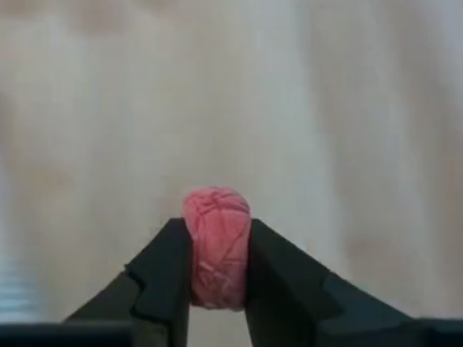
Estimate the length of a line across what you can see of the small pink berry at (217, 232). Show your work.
Physical size ≈ 2.8 cm
Edge pixels: (217, 187), (217, 308)
Size in the image = 308 - 187 = 121 px
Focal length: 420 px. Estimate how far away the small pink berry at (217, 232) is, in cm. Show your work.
Distance from the camera = focal length · physical size / size in the image = 420 · 2.8 / 121 = 9.7 cm
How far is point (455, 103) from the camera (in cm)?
26.9
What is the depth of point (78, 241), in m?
0.263
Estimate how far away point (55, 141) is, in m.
0.285
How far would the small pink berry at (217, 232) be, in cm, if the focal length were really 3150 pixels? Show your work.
Distance from the camera = focal length · physical size / size in the image = 3150 · 2.8 / 121 = 72.9 cm
